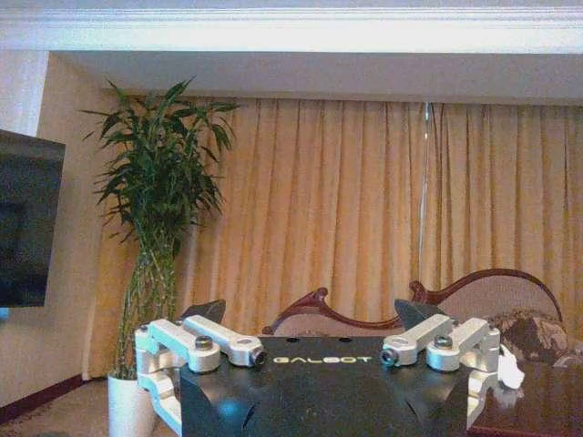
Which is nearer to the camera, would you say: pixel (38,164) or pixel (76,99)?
pixel (38,164)

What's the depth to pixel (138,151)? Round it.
approx. 2.1 metres

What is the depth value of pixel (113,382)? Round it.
approx. 2.0 metres

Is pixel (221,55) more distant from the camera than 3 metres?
no

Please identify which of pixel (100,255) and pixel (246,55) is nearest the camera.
pixel (246,55)

